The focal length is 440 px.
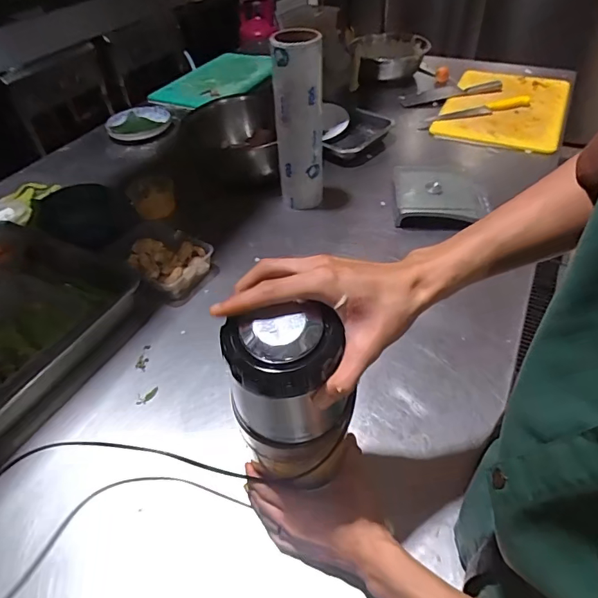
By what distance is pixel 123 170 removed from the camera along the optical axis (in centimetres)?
112.3

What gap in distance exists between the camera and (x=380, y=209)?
90.8 cm

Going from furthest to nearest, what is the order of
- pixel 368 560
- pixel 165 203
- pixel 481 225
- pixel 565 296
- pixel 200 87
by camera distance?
pixel 200 87 → pixel 165 203 → pixel 368 560 → pixel 481 225 → pixel 565 296

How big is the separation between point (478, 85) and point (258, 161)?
0.81 meters

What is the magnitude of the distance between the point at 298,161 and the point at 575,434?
28.45 inches

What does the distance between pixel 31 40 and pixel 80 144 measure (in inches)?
30.06

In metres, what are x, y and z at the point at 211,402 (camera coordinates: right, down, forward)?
(-0.123, 0.145, 0.611)

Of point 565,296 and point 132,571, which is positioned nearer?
point 565,296

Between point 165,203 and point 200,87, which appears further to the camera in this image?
point 200,87

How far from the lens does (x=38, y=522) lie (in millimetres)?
503

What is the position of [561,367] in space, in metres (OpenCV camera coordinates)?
(0.162, 0.042, 0.269)

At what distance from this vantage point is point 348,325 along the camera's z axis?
0.34m

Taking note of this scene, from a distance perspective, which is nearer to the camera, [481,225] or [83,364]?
[481,225]

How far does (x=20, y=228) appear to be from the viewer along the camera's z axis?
795mm

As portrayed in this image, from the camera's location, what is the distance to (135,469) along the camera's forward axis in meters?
0.54

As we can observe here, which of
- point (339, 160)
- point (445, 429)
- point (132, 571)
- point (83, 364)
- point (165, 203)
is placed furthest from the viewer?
point (339, 160)

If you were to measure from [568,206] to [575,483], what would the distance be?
20.9 cm

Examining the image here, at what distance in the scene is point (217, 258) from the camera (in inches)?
32.20

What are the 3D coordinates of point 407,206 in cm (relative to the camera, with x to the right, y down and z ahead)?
(21.2, -18.2, 85.2)

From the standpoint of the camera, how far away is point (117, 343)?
2.214 feet

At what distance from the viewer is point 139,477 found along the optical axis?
533mm

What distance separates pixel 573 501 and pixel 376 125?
1087 millimetres

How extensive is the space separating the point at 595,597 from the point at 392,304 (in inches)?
8.72
